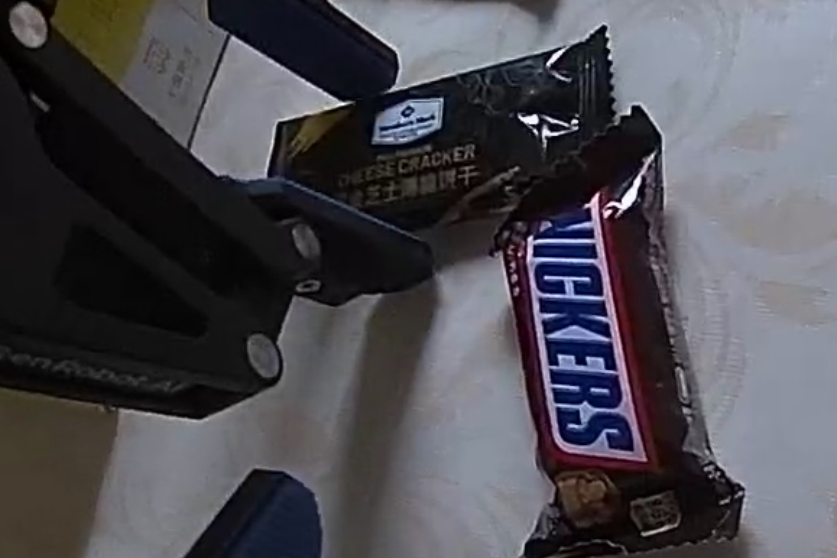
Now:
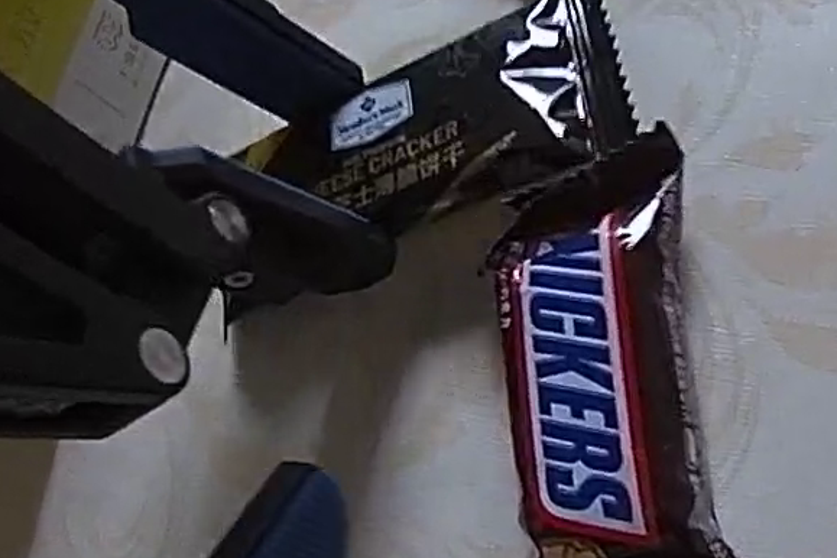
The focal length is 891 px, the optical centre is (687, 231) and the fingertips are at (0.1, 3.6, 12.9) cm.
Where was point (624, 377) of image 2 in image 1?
[620, 327]
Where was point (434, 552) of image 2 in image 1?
[460, 501]
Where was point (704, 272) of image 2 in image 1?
[693, 240]
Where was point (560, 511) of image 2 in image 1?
[570, 447]
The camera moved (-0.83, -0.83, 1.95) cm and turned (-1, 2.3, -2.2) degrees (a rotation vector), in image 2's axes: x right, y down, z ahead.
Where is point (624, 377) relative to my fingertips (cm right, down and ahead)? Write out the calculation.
Same point in image 1: (620, 327)
Lens distortion: small
With the camera's turn undone = (620, 327) rotated by (1, -2.3, 2.2) degrees = (581, 308)
Parallax in y = 308 - 377 = -69 px
Pixels from centre = 308 - 231 = 77 px
Depth = (focal length * move down - pixels from centre * move ahead) / parallax = (891 * (-0.83) - 77 * 1.95) / (-69) = (-739.53 - 150.15) / (-69) = -889.68 / (-69) = 12.9 cm
Right of the camera = (x - centre x) * depth / focal length = (624 - 687) * 12.9 / 891 = -0.9 cm
Down from the camera = (y - centre y) * depth / focal length = (377 - 231) * 12.9 / 891 = 2.1 cm
From the fingertips = (right, down, depth) - fingertips = (-0.9, 2.1, 12.9) - (0.1, 3.6, 12.9) = (-1.0, -1.5, 0.0) cm
Between the fingers? maybe
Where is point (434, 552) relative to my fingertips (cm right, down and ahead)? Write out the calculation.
Same point in image 1: (460, 501)
Lens distortion: too large to triangulate
Depth ≈ 14.6 cm
Right of the camera ≈ -4.5 cm
Down from the camera ≈ 5.7 cm
From the fingertips = (right, down, depth) - fingertips = (-4.5, 5.7, 14.6) - (0.1, 3.6, 12.9) = (-4.6, 2.1, 1.7) cm
Between the fingers? no
